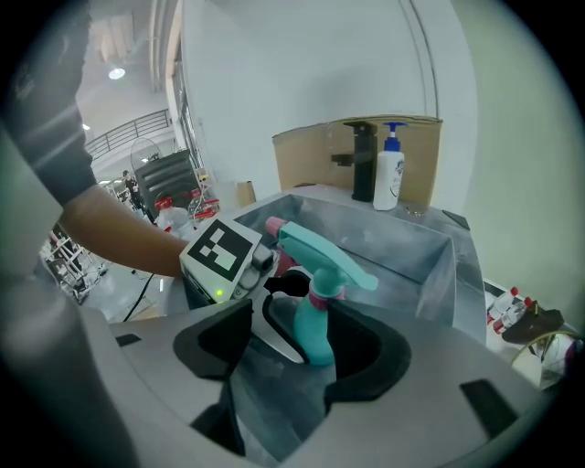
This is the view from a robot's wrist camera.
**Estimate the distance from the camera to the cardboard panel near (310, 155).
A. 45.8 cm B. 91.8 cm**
A

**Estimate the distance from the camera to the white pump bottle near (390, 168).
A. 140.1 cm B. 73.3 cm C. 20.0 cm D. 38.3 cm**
C

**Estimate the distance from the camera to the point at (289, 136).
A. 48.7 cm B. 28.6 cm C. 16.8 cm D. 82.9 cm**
A

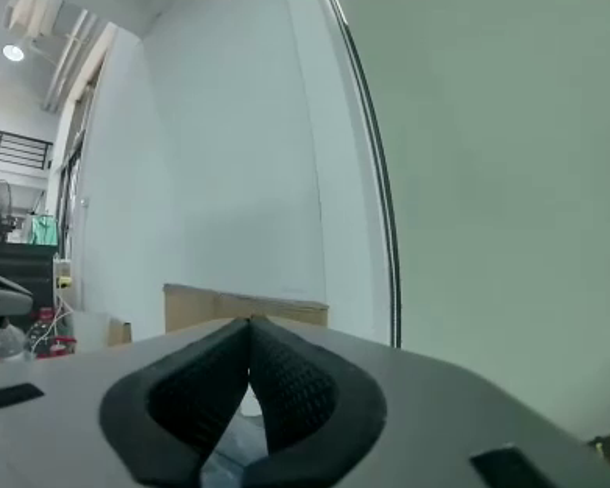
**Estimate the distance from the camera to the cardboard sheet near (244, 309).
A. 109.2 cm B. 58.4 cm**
B

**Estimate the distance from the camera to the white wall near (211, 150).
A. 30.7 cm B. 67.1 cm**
B

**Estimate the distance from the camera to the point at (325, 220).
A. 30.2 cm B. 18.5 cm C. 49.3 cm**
C

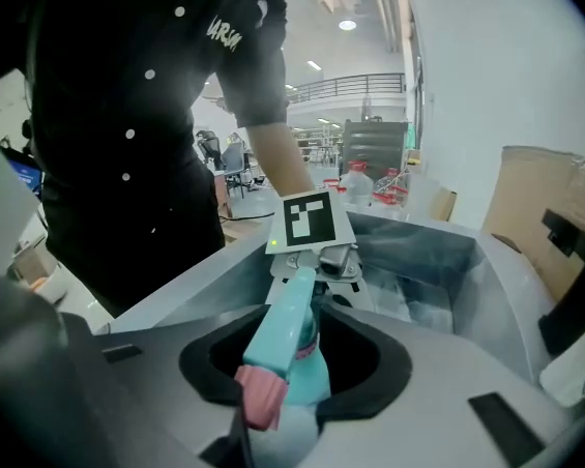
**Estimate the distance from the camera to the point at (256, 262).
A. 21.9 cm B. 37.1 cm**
A

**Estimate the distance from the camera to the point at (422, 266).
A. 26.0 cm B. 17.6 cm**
A

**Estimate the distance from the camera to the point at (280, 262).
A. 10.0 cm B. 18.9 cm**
B

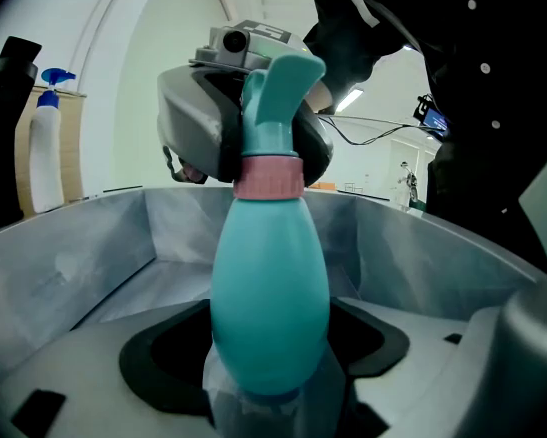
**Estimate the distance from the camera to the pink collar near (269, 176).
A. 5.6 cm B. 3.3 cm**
A

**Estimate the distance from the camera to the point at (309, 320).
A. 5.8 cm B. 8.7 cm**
A

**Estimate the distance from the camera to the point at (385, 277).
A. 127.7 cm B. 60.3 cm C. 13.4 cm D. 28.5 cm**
C

